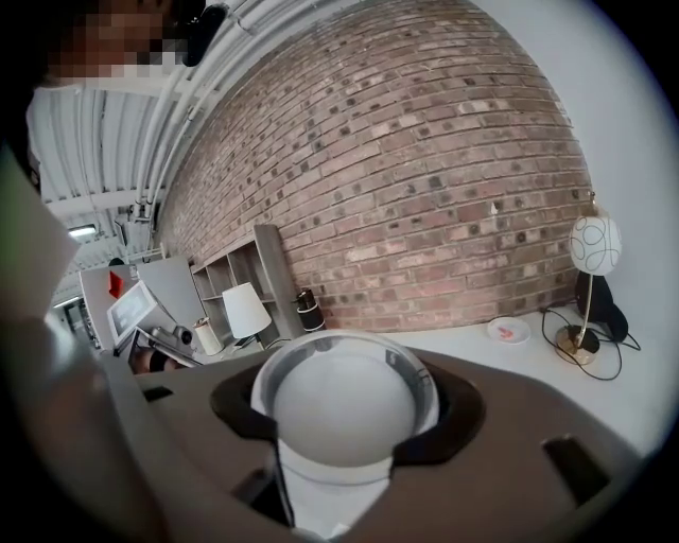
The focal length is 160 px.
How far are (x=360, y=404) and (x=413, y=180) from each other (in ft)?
1.91

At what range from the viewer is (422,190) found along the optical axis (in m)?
0.46

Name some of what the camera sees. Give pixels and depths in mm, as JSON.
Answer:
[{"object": "cup", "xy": [346, 395], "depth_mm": 76}]

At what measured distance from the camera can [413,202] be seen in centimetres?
48.2

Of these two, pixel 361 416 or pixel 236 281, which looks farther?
pixel 236 281

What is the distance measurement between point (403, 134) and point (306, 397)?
2.227 feet

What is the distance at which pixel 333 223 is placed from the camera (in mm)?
612

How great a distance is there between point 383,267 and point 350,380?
20.55 inches

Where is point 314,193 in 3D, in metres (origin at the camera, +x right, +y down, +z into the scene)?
(-0.113, -0.310, 0.612)

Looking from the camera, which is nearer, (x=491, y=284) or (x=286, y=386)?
(x=286, y=386)

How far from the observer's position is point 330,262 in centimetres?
66.2

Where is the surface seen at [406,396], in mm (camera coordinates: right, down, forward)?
(34, 67, 68)

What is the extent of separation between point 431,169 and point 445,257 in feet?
0.97

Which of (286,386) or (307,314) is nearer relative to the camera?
(286,386)

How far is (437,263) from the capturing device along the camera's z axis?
50.0cm

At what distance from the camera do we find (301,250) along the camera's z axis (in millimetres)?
706

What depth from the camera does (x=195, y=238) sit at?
1159 millimetres

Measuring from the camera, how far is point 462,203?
42.1cm
